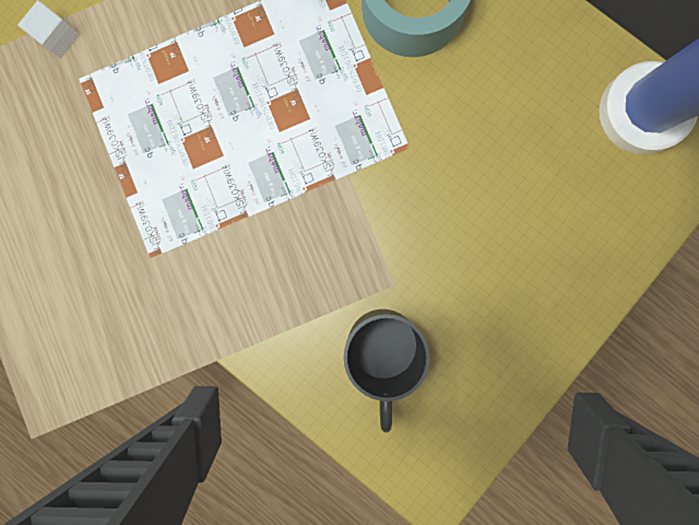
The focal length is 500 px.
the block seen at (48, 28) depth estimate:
0.50 m
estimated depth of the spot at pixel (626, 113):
0.49 m
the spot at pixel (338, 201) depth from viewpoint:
0.52 m
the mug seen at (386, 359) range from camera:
0.51 m
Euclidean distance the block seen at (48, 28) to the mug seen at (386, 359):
0.48 m
